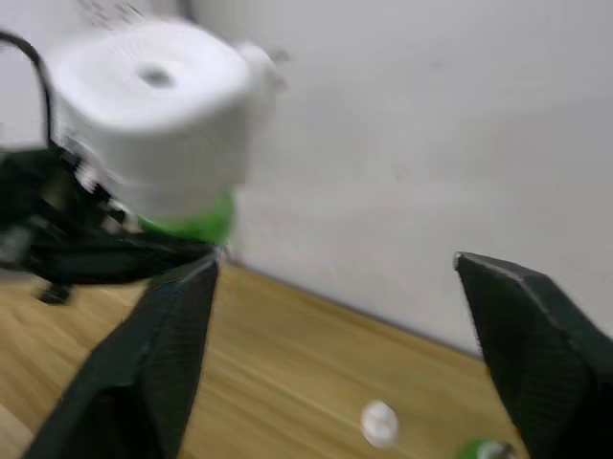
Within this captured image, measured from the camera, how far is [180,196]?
4.71 inches

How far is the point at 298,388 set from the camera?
0.336 meters

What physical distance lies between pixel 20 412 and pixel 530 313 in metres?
0.447

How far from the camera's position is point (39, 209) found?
15.5cm

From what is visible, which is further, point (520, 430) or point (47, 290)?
point (47, 290)

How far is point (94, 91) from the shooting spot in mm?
98

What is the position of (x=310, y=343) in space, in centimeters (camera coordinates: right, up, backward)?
(0.3, -11.2, -36.9)

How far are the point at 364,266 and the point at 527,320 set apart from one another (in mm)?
272

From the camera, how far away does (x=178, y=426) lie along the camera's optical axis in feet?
0.232

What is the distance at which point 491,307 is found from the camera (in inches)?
3.32

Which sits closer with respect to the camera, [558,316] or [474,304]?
[558,316]

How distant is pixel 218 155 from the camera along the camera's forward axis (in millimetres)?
111

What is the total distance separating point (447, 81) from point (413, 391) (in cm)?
25.4

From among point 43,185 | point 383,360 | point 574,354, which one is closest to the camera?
point 574,354

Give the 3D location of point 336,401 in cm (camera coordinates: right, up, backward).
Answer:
(2.5, -14.9, -32.5)

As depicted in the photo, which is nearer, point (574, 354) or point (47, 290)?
point (574, 354)

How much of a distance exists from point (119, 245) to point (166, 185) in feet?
0.192

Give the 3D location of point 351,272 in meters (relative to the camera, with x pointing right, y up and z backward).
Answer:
(0.041, -0.040, -0.358)

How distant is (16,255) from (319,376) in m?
0.264

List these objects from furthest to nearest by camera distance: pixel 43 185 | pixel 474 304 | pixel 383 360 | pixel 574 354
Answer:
pixel 383 360 → pixel 43 185 → pixel 474 304 → pixel 574 354

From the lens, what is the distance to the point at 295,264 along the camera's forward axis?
1.309ft

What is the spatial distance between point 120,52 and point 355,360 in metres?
0.317

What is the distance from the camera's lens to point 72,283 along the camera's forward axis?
0.163m
